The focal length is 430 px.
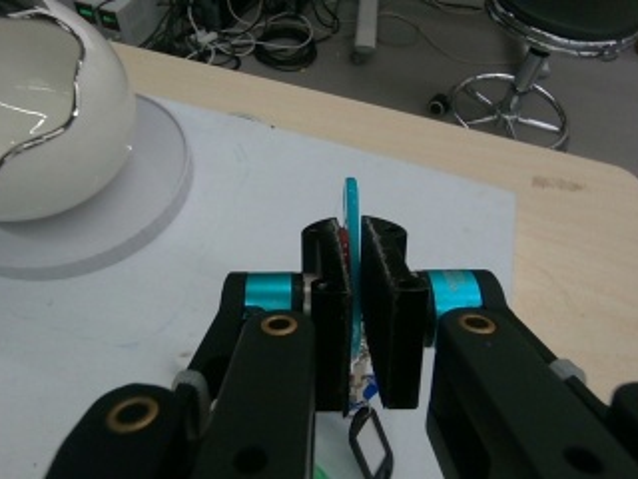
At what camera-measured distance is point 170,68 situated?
16.35 inches

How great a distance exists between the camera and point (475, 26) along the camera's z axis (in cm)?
167.2

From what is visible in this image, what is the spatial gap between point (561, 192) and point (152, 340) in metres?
0.33

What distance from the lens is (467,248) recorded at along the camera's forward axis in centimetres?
30.1

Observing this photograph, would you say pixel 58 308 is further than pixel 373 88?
No

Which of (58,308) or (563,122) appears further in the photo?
(563,122)

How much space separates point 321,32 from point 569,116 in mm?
881

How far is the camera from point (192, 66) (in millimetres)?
420

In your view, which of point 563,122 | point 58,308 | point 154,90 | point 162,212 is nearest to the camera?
point 58,308

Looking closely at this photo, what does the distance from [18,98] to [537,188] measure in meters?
0.39

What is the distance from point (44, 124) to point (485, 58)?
5.235ft

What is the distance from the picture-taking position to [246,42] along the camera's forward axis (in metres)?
1.48

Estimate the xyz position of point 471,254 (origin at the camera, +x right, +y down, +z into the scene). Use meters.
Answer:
(0.103, 0.010, 0.298)

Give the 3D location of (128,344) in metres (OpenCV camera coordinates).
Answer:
(-0.109, 0.060, 0.245)

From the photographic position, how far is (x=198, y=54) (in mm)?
1408

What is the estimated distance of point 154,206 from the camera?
283mm

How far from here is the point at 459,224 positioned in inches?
12.28

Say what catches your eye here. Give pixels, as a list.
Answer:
- flat teal tag (351, 206)
